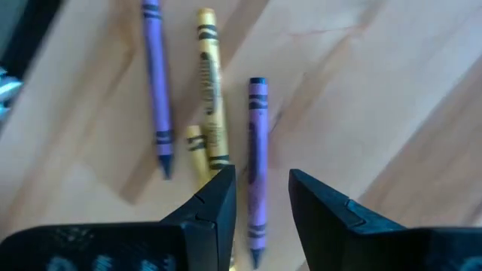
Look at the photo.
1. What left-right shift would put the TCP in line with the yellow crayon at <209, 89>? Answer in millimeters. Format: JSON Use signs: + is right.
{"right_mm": -28}
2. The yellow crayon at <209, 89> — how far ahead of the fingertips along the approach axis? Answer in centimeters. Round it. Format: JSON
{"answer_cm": 2}
